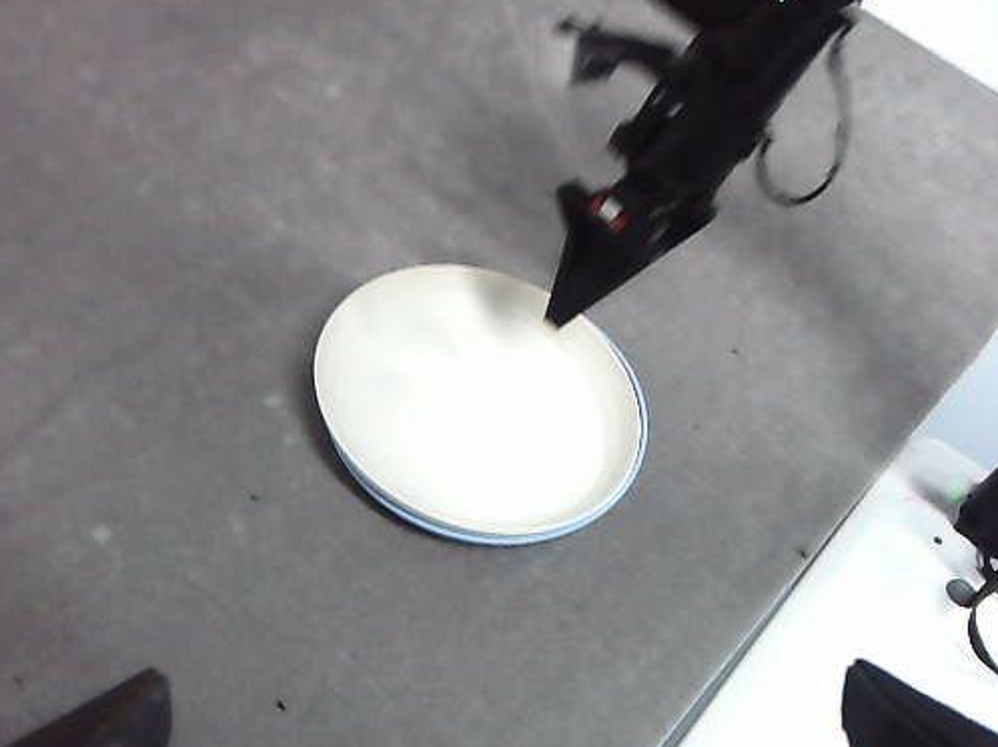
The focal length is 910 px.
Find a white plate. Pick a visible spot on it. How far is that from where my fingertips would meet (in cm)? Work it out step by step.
Where the fingertips would meet: pixel (517, 689), depth ≈ 12.3 cm
White plate: pixel (491, 425), depth ≈ 56.3 cm
Forward = object depth − fingertip depth = 56.3 − 12.3 = 44.0 cm
Right of the fingertips ≈ -1.2 cm
Down from the fingertips ≈ -5.8 cm
Total distance = √(forward² + right² + down²) = √(44.0² + (-1.2)² + (-5.8)²) = 44.4 cm
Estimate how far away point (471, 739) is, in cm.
46.0
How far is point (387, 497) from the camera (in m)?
0.51
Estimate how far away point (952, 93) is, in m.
0.90
